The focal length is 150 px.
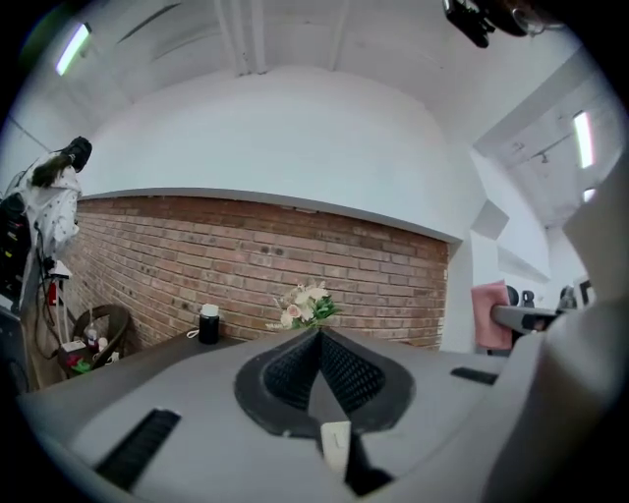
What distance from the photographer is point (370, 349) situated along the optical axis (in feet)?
0.222

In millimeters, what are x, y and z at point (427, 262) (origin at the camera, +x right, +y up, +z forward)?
(680, -66, 786)

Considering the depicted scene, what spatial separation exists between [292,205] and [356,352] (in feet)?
2.295

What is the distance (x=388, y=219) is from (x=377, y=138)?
0.545 metres

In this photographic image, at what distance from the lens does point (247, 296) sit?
0.650 m

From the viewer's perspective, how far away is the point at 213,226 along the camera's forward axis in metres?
0.689

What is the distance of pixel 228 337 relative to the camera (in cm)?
58.0

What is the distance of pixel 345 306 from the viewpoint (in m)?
0.692

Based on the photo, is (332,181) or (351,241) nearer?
(332,181)

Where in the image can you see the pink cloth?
(486, 317)

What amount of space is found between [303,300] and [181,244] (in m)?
0.755

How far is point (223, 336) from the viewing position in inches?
22.69

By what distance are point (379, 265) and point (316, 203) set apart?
45.4 cm

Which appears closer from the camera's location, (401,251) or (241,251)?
(241,251)

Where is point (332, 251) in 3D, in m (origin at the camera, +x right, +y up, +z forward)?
(0.082, 0.005, 0.733)

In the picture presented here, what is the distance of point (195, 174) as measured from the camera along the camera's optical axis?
0.585 m

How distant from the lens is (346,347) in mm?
75

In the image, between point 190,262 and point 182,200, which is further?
point 182,200
